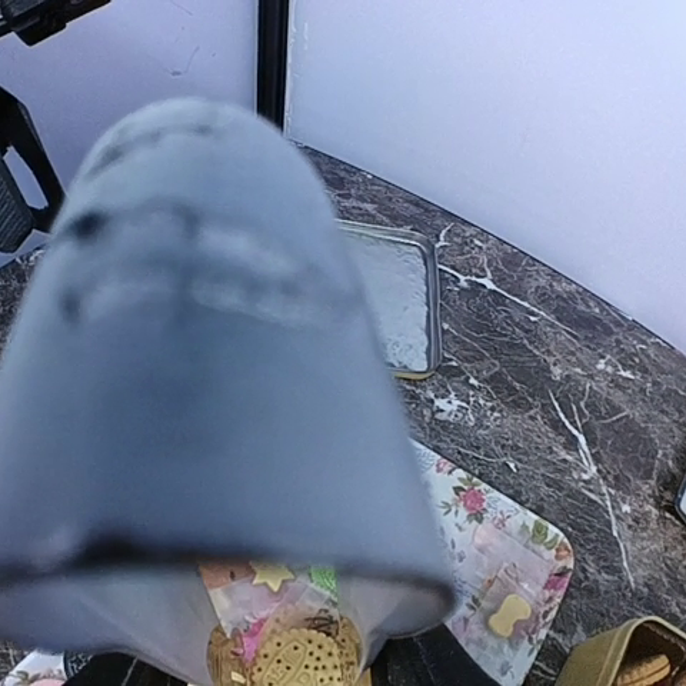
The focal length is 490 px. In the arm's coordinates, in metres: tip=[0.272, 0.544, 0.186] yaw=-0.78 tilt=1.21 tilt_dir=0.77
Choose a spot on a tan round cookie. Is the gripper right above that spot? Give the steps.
Tan round cookie: at (296, 656)
Where the gripper would land: (265, 666)
Offset right in the picture ≈ 0.016 m
Offset up in the picture ≈ 0.004 m
Picture right, in the arm's axes = (cos(yaw), sin(yaw)) = (cos(-0.78), sin(-0.78)) = (0.711, -0.703)
Picture up, in the arm's axes = (-sin(yaw), cos(yaw)) = (0.703, 0.711)
Move = offset right · picture right + offset up · picture up = 0.016 · (0.711, -0.703) + 0.004 · (0.703, 0.711) = (0.014, -0.008) m
Goal = tip + move = (0.272, 0.544) + (0.014, -0.008) = (0.286, 0.536) m
Distance to move = √(0.014² + (-0.008)²) = 0.016 m
Lined up (within 0.02 m)? 0.016 < 0.02, so yes
